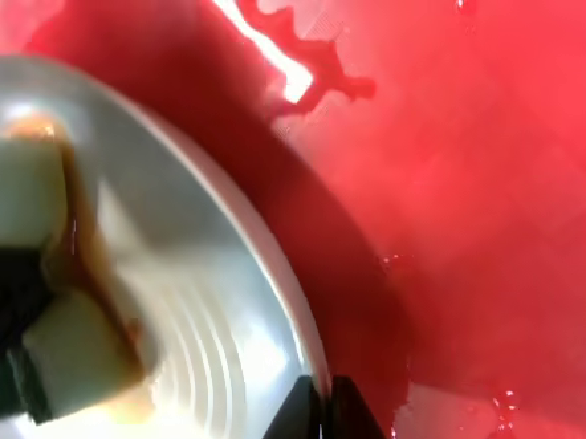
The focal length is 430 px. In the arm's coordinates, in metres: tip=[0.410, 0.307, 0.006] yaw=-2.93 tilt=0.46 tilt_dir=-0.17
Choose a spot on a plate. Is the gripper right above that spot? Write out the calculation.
Plate: pixel (203, 272)
Going straight down, the gripper lands at: (345, 366)
Gap right in the picture ≈ -0.038 m
Gap up in the picture ≈ 0.020 m
Picture right, in the arm's axes = (cos(yaw), sin(yaw)) = (cos(-2.93), sin(-2.93)) = (-0.978, -0.210)
Picture up, in the arm's axes = (-sin(yaw), cos(yaw)) = (0.210, -0.978)
Move = gap right * picture right + gap up * picture up = -0.038 * (-0.978, -0.210) + 0.020 * (0.210, -0.978) = (0.041, -0.012) m
Goal = tip + move = (0.410, 0.307) + (0.041, -0.012) = (0.451, 0.295) m
Length of the move = sqrt(0.041^2 + (-0.012)^2) = 0.043 m
Lined up (within 0.02 m)? 0.043 >= 0.02, so no
